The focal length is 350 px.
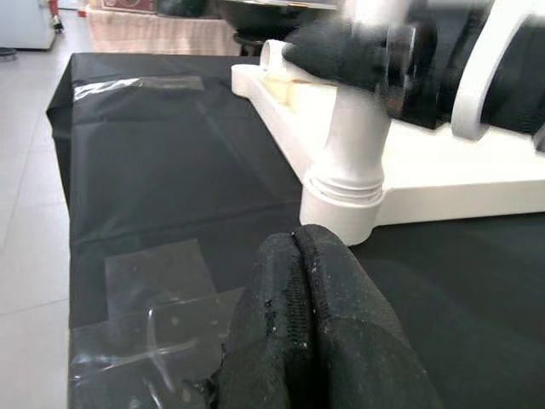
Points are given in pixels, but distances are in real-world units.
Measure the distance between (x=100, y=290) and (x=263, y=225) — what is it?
0.097 metres

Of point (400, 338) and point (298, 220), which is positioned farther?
point (298, 220)

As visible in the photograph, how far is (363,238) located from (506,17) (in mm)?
129

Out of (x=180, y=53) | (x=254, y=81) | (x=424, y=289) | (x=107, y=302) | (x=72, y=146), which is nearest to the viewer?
(x=107, y=302)

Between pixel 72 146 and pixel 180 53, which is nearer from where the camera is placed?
pixel 72 146

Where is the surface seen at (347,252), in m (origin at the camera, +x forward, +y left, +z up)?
(0.077, -0.016, -0.010)

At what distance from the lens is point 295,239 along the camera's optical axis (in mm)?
84

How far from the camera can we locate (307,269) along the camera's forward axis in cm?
7.2

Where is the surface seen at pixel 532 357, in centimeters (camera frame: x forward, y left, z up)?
(16.3, -12.2, -7.0)

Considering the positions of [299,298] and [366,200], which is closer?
[299,298]

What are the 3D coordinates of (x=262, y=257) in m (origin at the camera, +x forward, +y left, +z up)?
(0.078, 0.003, -0.011)

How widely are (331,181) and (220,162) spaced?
4.73 inches

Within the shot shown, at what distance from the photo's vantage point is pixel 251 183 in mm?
258

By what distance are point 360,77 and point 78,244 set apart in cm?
16.2

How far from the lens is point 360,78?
13.3cm

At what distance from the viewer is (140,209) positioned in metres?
0.215

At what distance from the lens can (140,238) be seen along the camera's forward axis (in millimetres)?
193

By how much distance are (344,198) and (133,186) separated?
142 mm

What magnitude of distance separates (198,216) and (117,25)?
688 mm

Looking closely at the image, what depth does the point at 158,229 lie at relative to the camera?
20.1cm

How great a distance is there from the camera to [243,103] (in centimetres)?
40.2

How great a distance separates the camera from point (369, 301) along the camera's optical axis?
2.52 inches

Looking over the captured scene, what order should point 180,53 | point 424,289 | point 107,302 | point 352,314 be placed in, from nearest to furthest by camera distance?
point 352,314 < point 107,302 < point 424,289 < point 180,53
